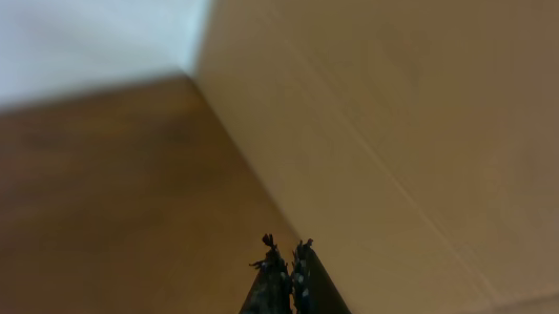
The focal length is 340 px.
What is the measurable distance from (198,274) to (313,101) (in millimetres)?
213

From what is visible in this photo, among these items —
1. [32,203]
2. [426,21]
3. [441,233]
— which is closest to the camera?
[426,21]

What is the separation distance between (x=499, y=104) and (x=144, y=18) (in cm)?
34.6

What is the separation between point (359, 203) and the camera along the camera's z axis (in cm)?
35.0

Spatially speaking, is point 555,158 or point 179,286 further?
point 179,286

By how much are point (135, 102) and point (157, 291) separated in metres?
0.23

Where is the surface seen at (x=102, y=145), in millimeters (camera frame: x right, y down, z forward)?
(-199, -13, 382)

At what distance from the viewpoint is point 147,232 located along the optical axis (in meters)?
0.35

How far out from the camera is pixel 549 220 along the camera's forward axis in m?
0.24

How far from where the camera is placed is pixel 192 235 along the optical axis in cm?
36.6

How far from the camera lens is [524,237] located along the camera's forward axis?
9.88 inches

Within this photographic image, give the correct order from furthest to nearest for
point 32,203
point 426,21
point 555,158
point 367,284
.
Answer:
point 367,284 → point 32,203 → point 426,21 → point 555,158

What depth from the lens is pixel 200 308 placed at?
0.33 m

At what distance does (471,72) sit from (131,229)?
1.090 feet

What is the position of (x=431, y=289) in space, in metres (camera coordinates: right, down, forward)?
(0.146, 0.127, 0.323)

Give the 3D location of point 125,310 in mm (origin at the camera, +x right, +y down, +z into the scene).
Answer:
(-139, 138, 305)

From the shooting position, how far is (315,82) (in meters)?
0.34

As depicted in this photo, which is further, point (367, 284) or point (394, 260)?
point (367, 284)

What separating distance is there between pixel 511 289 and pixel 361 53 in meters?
0.23

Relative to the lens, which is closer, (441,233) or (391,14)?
(391,14)

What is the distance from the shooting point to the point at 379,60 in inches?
11.31

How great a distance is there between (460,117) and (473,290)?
0.16 m

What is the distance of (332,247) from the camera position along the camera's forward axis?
0.39 metres
